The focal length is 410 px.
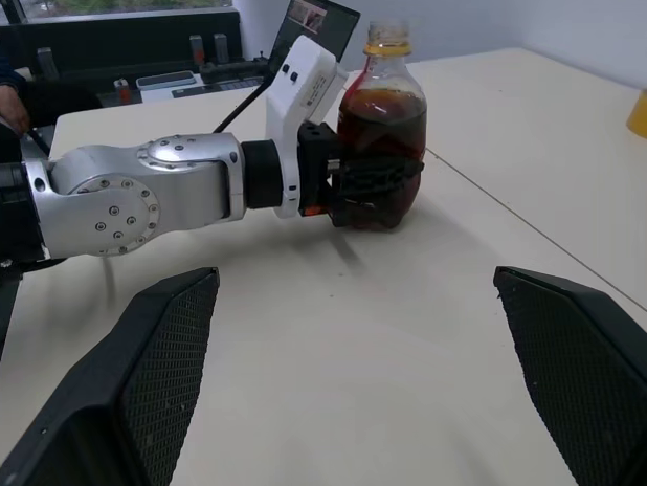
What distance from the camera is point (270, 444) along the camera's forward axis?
0.695 ft

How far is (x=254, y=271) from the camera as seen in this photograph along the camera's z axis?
311 mm

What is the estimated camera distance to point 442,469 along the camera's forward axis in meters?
0.202

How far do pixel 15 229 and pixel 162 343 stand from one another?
209 mm

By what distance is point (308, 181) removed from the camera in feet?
0.960

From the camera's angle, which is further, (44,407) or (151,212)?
(151,212)

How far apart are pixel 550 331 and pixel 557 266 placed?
27.2 centimetres

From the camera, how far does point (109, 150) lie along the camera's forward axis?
0.820 feet

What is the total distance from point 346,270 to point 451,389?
11.5 cm

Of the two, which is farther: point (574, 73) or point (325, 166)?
point (574, 73)

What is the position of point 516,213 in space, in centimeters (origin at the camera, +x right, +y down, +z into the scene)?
(17.4, -2.7, 37.4)

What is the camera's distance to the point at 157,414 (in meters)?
0.066

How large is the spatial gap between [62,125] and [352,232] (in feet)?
1.541

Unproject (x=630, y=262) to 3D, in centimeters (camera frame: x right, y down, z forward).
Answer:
(23.9, 1.5, 32.3)

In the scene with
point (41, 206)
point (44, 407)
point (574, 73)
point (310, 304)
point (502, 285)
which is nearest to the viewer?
point (44, 407)

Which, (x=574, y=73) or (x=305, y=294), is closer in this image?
(x=305, y=294)

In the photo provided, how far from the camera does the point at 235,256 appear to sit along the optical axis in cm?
32.5

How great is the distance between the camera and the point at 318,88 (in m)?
0.263

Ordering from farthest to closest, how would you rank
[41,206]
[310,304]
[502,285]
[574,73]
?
[574,73] > [310,304] > [41,206] > [502,285]

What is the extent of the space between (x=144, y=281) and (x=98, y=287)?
0.034 m

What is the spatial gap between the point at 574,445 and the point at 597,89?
73.1 cm

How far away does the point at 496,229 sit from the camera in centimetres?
35.3

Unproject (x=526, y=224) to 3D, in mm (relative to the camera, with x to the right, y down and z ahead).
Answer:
(176, -16, 359)
